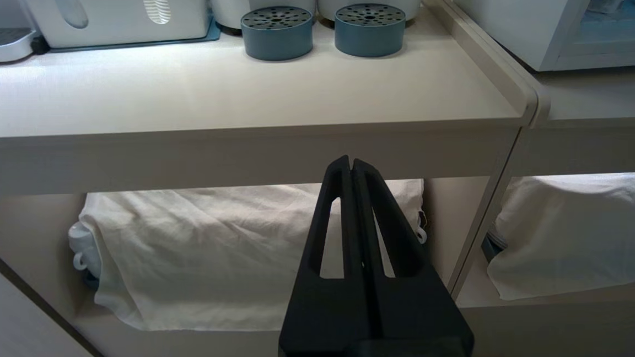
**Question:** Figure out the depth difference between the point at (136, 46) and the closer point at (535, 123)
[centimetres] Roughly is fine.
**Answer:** 21cm

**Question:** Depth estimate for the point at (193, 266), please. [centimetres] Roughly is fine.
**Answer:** 79cm

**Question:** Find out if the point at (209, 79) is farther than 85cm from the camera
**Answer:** no

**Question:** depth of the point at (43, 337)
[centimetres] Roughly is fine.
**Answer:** 78cm

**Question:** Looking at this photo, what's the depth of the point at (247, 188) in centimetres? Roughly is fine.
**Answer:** 80cm

